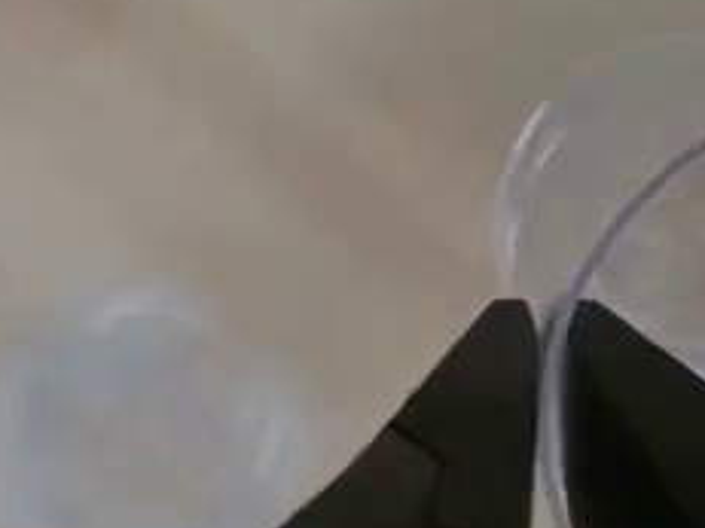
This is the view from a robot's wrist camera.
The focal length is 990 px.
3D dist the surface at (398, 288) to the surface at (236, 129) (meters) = 0.044
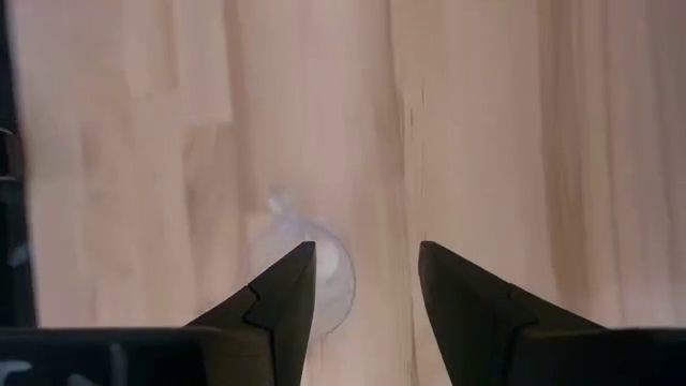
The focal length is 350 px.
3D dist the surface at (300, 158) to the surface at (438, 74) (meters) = 0.129
